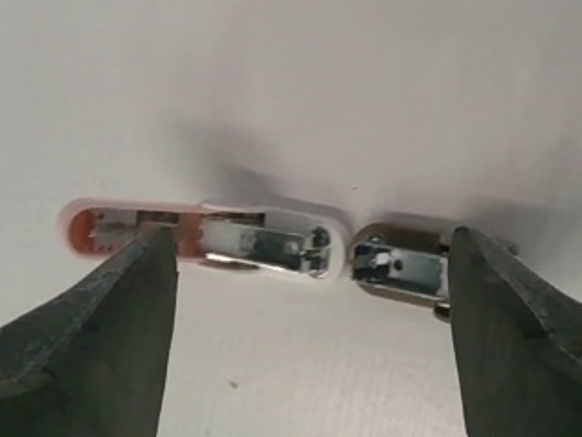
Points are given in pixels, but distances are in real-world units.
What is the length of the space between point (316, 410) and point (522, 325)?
231 millimetres

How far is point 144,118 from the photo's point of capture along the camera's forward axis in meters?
0.371

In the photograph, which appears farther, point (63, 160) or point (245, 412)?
point (63, 160)

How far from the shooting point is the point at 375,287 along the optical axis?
28.3cm

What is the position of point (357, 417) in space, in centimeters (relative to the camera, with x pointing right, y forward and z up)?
(2.6, 30.8, -7.5)

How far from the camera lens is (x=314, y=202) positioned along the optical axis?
31.6 centimetres

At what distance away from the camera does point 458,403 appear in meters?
0.283

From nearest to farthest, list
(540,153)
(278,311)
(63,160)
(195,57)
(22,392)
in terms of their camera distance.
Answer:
(22,392)
(540,153)
(278,311)
(195,57)
(63,160)

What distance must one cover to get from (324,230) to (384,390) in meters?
0.064

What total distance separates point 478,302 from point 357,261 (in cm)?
16.9

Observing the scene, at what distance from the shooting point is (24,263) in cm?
42.6

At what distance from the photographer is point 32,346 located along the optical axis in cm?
9.3

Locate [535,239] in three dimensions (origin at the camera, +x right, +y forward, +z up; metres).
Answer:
(0.082, 0.264, -0.007)

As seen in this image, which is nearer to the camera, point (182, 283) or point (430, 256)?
point (430, 256)

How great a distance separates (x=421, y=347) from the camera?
0.291 m

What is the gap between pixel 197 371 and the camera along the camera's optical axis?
1.165 feet

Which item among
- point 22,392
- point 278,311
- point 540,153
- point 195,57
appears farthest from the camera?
point 195,57

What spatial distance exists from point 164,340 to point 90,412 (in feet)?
0.150

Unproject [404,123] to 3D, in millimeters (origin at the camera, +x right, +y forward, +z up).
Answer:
(42, 291, 35)

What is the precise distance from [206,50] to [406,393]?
168mm

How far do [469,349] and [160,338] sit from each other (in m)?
0.051

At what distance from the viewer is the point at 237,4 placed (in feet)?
1.101

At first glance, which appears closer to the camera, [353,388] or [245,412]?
[353,388]
